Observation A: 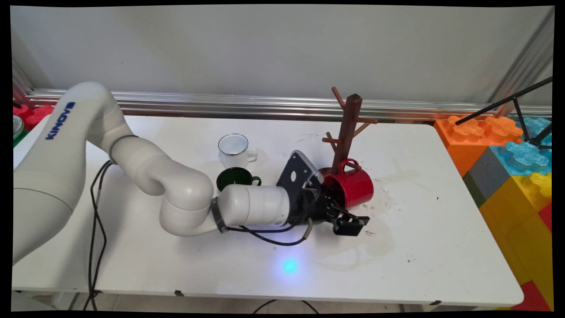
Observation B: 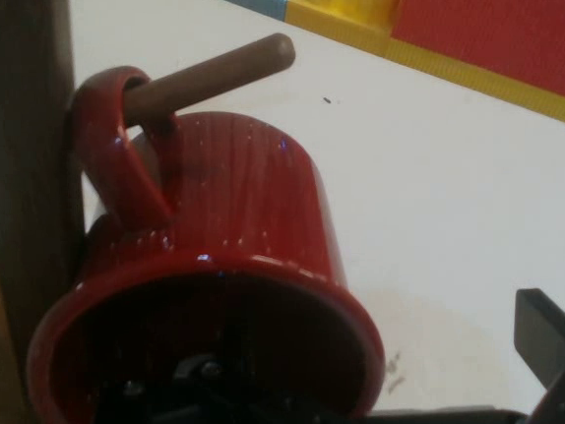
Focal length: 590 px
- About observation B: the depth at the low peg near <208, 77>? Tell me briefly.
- Estimated at 15.7 centimeters.
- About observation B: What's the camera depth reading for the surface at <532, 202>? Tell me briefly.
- Maybe 41.5 centimeters.
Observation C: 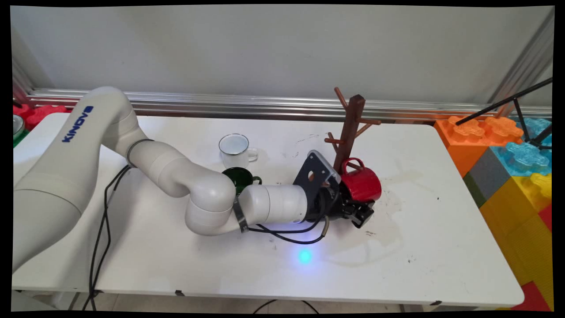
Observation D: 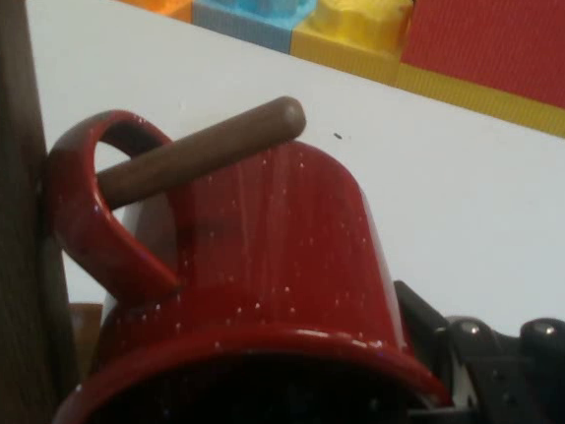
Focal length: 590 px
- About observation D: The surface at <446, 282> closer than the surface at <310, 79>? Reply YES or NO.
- YES
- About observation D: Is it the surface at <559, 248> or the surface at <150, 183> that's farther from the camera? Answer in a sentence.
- The surface at <559, 248> is the farther one.
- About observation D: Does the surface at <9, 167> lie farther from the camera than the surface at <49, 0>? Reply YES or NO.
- NO
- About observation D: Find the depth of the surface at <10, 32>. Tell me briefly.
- 10.9 centimeters or so.
